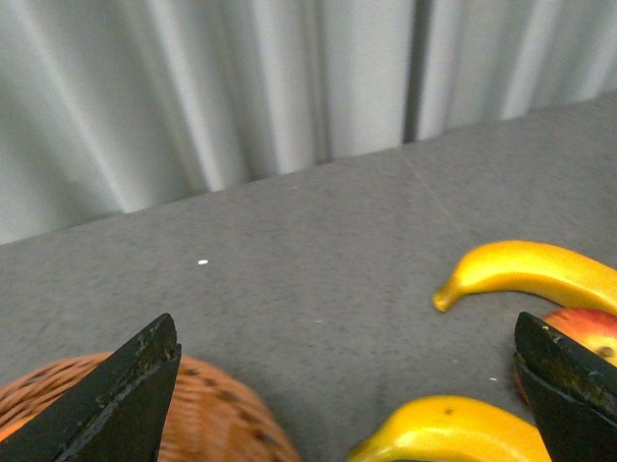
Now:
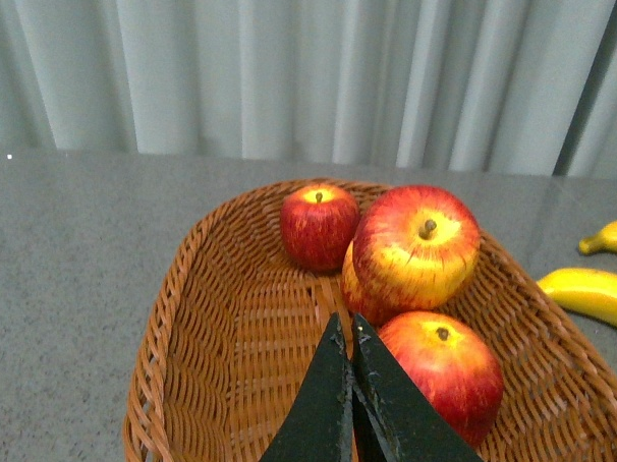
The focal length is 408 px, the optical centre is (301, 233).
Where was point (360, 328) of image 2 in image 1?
on the gripper
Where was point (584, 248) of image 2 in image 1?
[440, 306]
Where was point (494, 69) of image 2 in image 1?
[290, 41]
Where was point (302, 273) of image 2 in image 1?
out of view
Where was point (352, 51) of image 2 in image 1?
[67, 68]
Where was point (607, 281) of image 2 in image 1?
[464, 426]
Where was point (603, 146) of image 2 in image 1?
[451, 97]
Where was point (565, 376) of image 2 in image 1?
out of view
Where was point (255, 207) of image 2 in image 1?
out of view
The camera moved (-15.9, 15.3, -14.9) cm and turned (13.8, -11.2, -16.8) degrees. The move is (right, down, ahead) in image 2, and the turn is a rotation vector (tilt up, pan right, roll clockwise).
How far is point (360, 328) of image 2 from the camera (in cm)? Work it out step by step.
Same point in image 1: it moves with the camera, so can't triangulate
Estimated depth ≈ 9.0 cm
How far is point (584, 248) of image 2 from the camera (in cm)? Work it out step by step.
Same point in image 1: (440, 306)
Lens distortion: small
With the camera's turn undone = (440, 306) rotated by (-13.8, 11.2, 16.8) degrees = (505, 484)
Parallax in y = 484 - 248 = 236 px
Pixels from centre = 484 - 233 = 251 px
Depth = (focal length * move down - pixels from centre * move ahead) / parallax = (408 * 15.3 - 251 * (-14.9)) / 236 = (6242.4 - (-3739.9)) / 236 = 9982.3 / 236 = 42.3 cm
